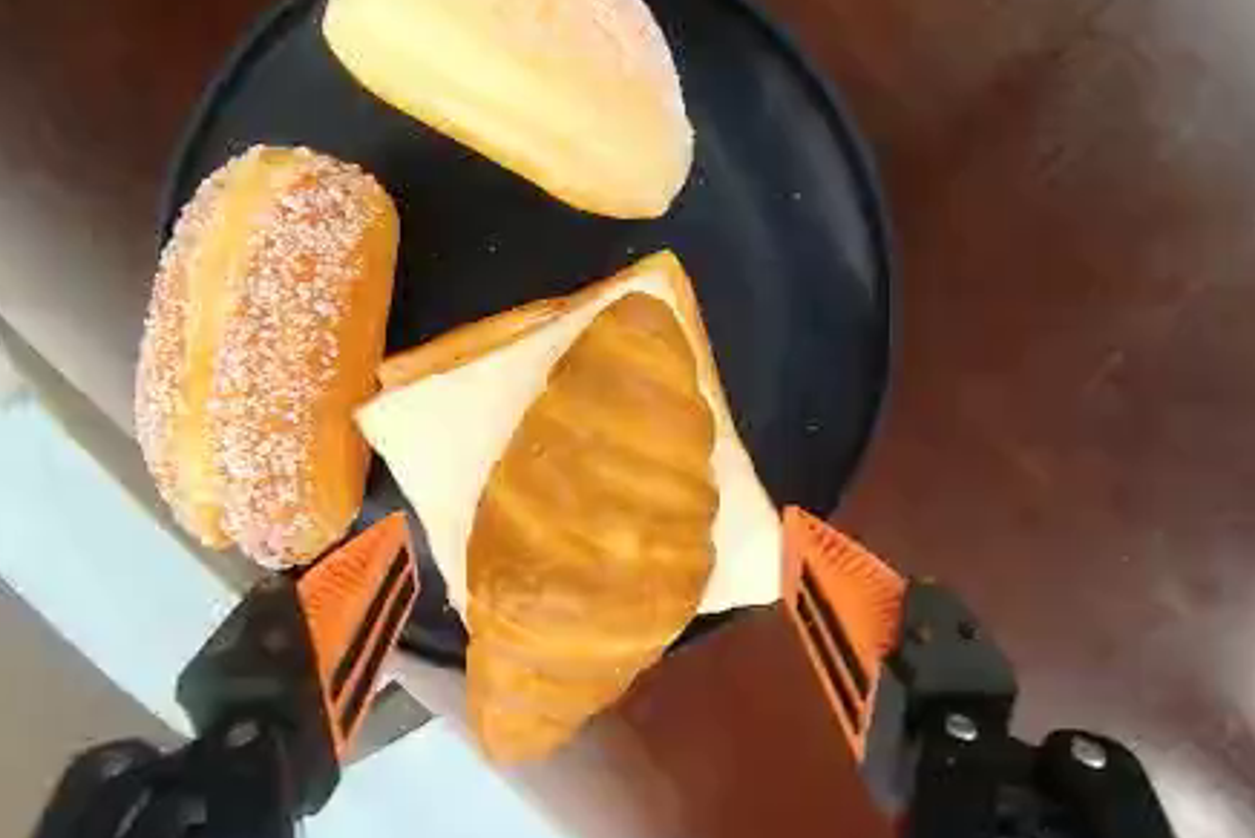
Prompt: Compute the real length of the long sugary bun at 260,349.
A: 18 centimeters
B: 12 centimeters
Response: B

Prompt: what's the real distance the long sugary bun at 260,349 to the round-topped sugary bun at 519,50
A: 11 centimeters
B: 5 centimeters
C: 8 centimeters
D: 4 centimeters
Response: A

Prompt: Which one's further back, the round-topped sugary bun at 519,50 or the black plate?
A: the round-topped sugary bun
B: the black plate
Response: B

